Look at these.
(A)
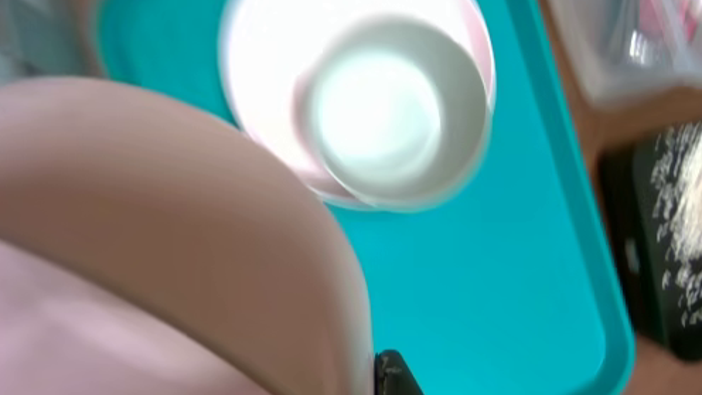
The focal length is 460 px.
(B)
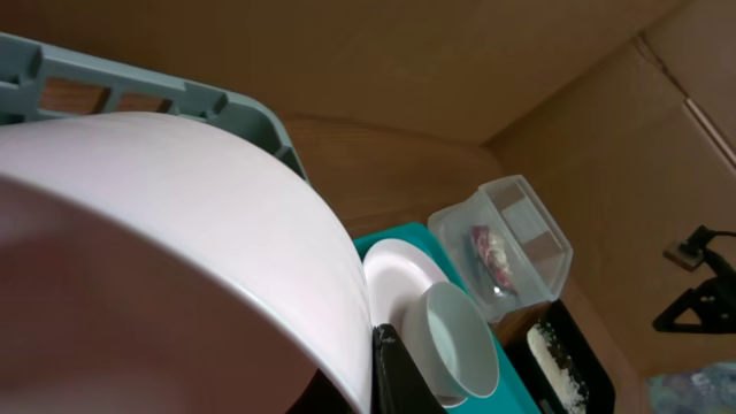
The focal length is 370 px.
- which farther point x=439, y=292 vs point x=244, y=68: point x=439, y=292
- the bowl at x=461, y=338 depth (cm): 43.4
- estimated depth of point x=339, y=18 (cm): 36.4
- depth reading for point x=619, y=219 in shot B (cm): 104.0
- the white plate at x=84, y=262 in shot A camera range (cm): 5.3
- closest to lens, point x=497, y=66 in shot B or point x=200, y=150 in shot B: point x=200, y=150 in shot B
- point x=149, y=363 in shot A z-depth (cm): 12.5
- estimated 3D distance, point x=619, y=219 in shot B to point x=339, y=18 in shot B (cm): 101.8
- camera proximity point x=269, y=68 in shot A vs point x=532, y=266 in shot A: point x=269, y=68 in shot A
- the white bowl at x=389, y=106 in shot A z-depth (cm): 32.8
